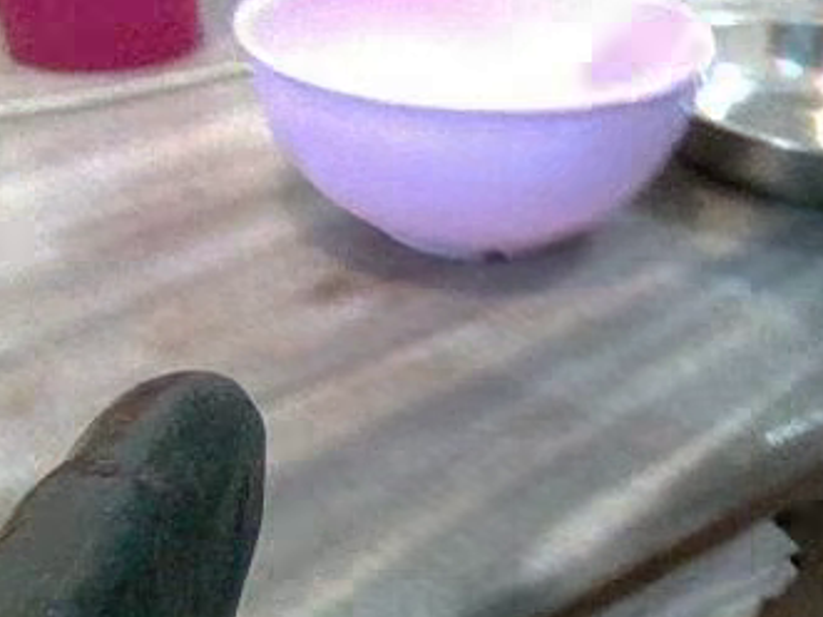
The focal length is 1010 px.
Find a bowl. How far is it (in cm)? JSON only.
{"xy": [448, 150], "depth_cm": 25.7}
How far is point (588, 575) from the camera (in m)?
0.216
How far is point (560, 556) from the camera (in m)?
0.214
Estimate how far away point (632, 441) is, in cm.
24.5
